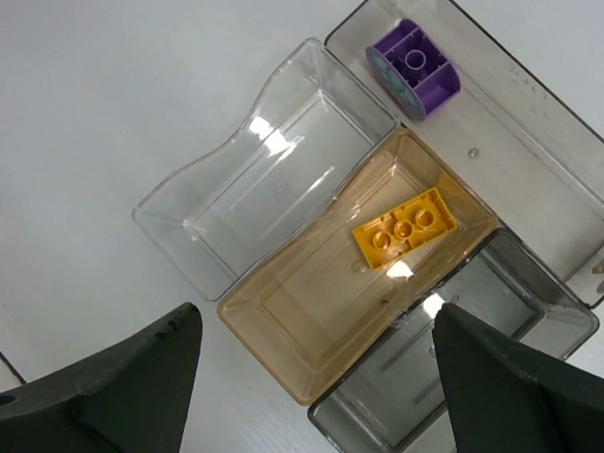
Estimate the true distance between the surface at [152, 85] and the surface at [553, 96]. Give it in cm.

28.3 cm.

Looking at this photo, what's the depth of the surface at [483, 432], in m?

0.102 m.

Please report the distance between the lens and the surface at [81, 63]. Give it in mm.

377 mm.

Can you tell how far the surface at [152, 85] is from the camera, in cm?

36.8 cm.

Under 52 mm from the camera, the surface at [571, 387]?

No.

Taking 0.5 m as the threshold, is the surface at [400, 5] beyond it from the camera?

No.

